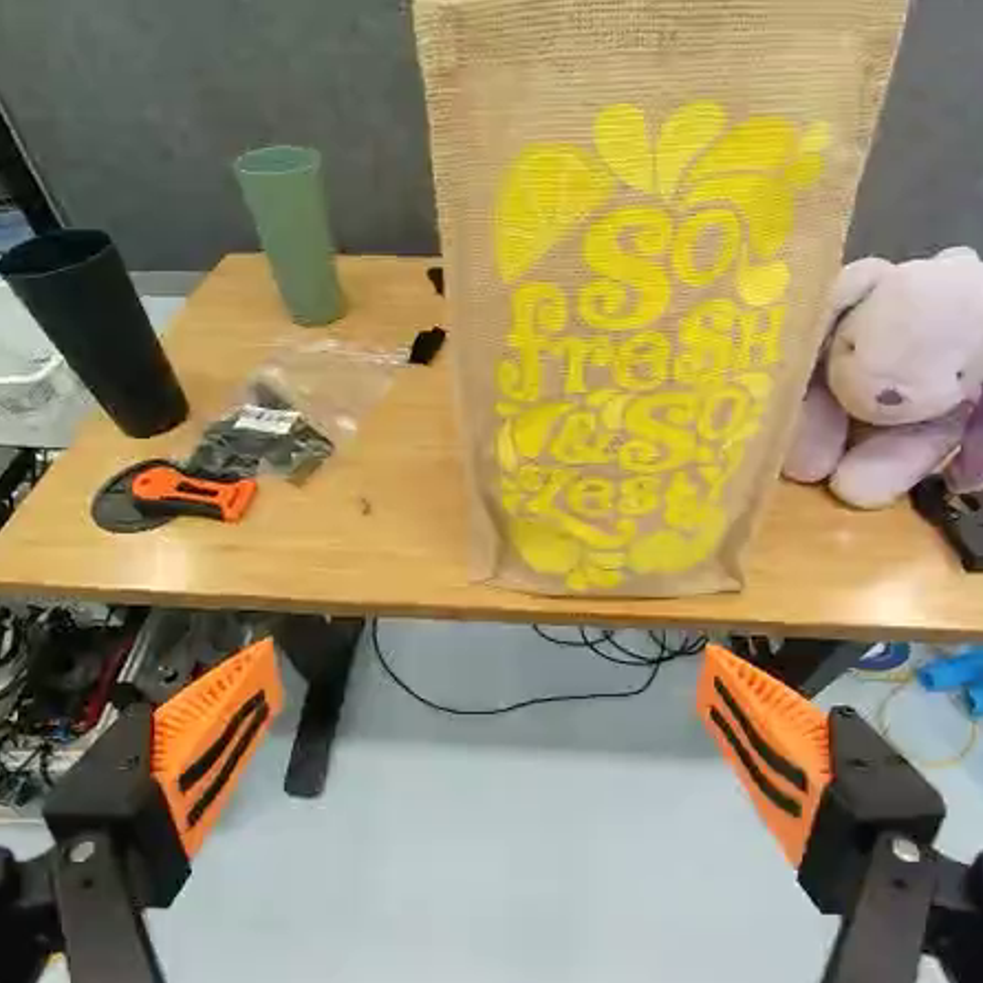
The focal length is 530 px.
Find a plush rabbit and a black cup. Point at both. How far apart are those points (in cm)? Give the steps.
Plush rabbit: at (931, 373), depth ≈ 36.2 cm
Black cup: at (100, 331), depth ≈ 43.1 cm
Gap across the image ≈ 63.3 cm
Depth gap = 43.1 − 36.2 = 6.9 cm
Straight-line distance = √(gap across the image² + depth gap²) = √(63.3² + 6.9²) = 63.7 cm
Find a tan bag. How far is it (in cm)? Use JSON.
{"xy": [633, 331], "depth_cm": 26.2}
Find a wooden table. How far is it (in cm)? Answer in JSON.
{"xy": [402, 554], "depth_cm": 42.5}
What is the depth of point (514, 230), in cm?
23.4
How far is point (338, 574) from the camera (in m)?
0.413
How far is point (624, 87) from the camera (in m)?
0.196
